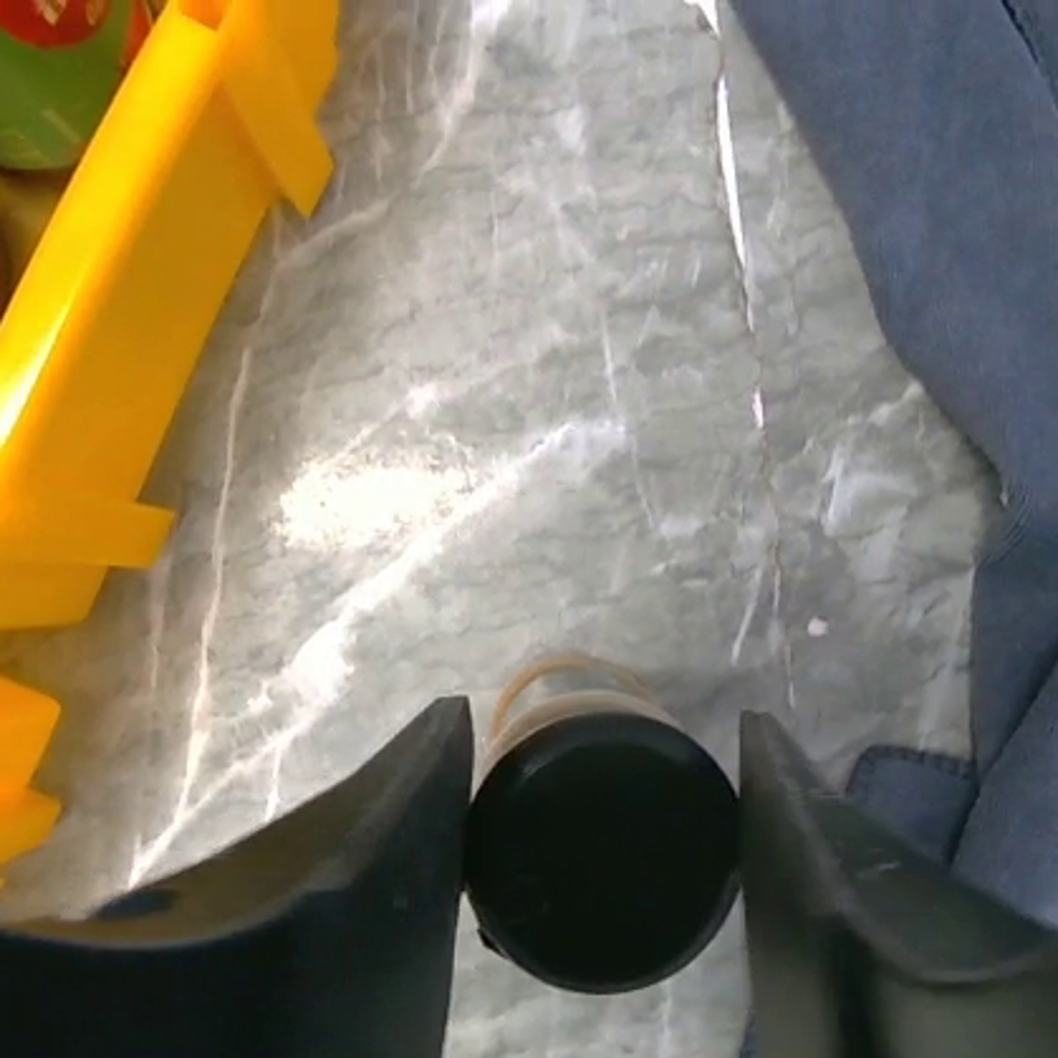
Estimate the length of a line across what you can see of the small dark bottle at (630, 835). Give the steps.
Real size ≈ 3.8 cm
Edges: (476, 798), (736, 861)
Size in pixels = sqrt((736 - 476)^2 + (861 - 798)^2) = 268 px
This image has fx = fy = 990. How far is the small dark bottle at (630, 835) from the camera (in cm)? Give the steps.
Depth = focal length * real size / size in pixels = 990 * 3.8 / 268 = 14.0 cm
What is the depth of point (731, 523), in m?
0.25
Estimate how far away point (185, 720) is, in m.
0.23
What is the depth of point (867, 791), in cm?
24.7
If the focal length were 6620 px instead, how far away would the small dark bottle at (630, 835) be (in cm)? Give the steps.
Depth = focal length * real size / size in pixels = 6620 * 3.8 / 268 = 93.9 cm
